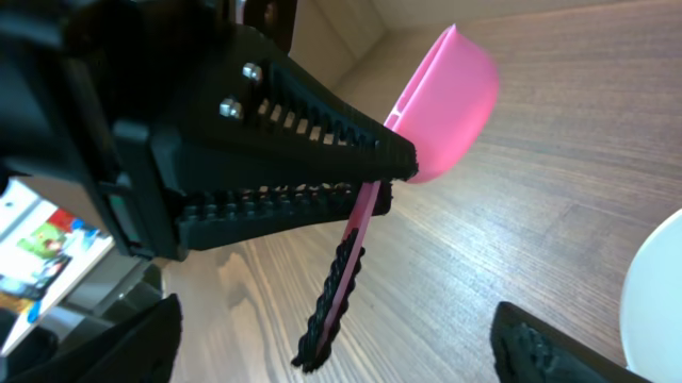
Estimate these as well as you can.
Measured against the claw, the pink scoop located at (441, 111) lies right.
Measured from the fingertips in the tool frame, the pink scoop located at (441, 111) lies 1.6 inches right, 1.7 inches up and 2.5 inches forward.
